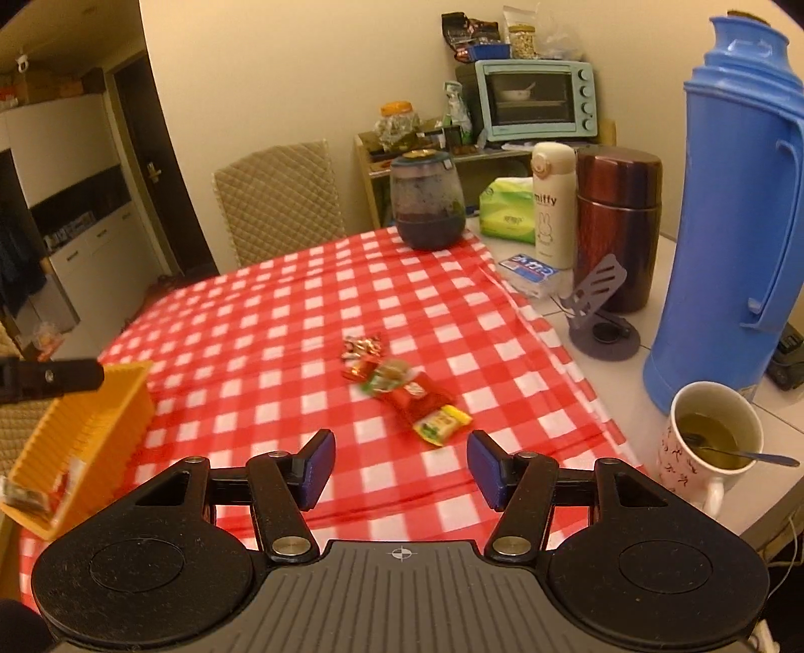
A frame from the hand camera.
**Question:** Would a ruler show the dark jar as wider than 10 inches? Reply YES or NO.
**Answer:** NO

**Question:** If you measured from the camera, would the dark jar or the grey phone stand be closer?
**Answer:** The grey phone stand

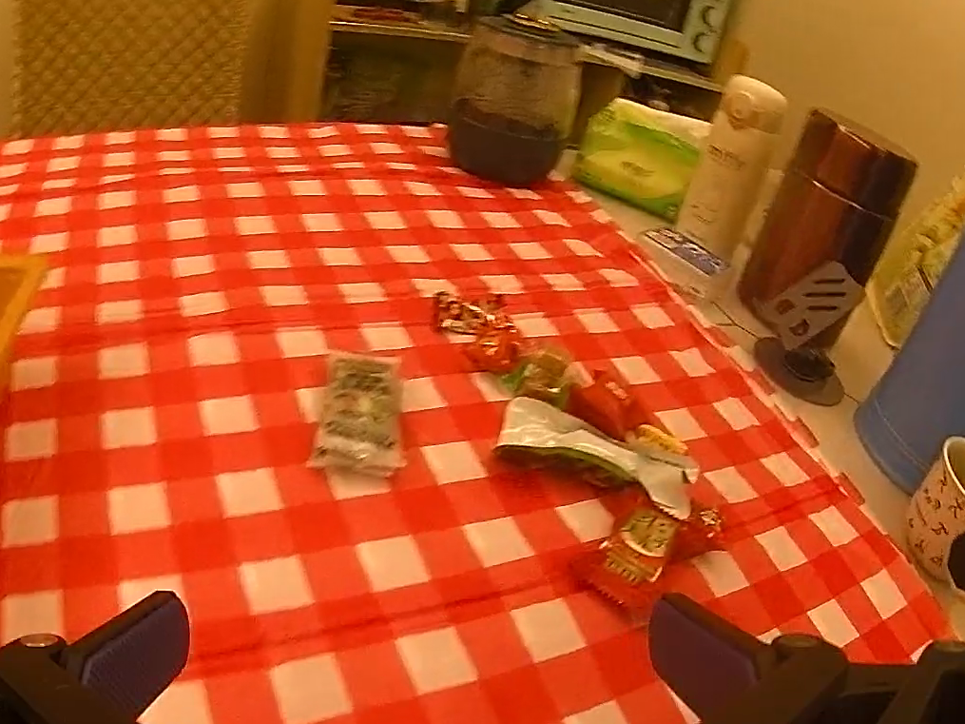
**Question:** Would a ruler show the grey-green packet seen at (358,415) as wider than 3.8 inches? Reply YES or NO.
**Answer:** NO

